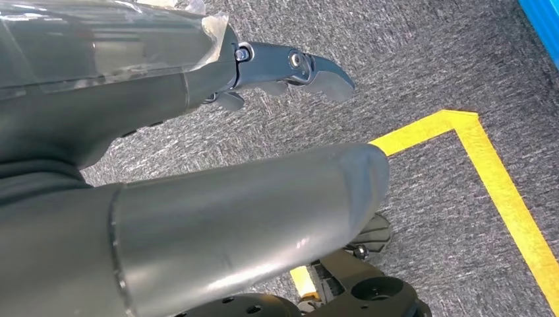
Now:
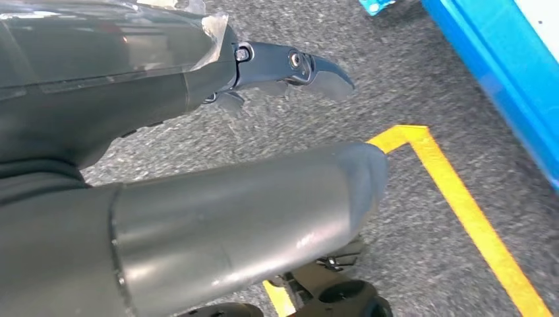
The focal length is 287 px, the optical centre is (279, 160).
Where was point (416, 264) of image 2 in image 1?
[446, 258]
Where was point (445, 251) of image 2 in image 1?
[481, 249]
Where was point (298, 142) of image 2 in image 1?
[332, 121]
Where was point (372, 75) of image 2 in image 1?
[420, 53]
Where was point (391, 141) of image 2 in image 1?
[434, 127]
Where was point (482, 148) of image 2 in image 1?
[540, 142]
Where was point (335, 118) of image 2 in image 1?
[374, 98]
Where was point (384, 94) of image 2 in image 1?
[432, 75]
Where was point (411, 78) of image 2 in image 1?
[465, 58]
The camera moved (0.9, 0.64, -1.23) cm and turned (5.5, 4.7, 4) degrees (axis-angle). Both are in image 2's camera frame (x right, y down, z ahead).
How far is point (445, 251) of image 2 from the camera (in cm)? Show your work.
Match in image 1: (481, 249)
Lens distortion: small
Without the rotation = (481, 249) rotated by (-5.5, -4.7, -4) degrees = (460, 261)
Parallax in x = 460 − 445 = 15 px
Pixels from centre = 460 − 279 = 181 px
Depth = (focal length × move right − pixels from centre × move ahead) ÷ parallax = (287 × 0.9 − 181 × (-1.23)) ÷ 15 = (258.3 − (-222.63)) ÷ 15 = 480.93 ÷ 15 = 32.1 cm
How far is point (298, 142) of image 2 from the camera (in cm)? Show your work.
Match in image 1: (332, 121)
Lens distortion: small
Without the rotation = (332, 121) rotated by (-5.5, -4.7, -4) degrees = (306, 146)
Parallax in x = 306 − 298 = 8 px, too small to triangulate
Depth ≈ 36.5 cm
